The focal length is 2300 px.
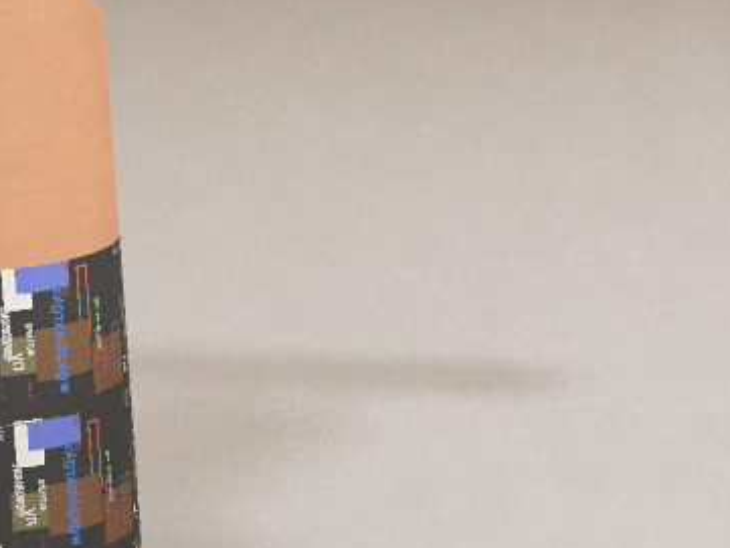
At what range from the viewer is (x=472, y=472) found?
1029 mm

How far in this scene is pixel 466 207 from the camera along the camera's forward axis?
159.2 cm

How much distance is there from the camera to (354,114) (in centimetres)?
200.1

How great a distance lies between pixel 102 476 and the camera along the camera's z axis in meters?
0.803

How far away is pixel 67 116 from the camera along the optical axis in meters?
0.771

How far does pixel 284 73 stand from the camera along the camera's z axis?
2260 millimetres
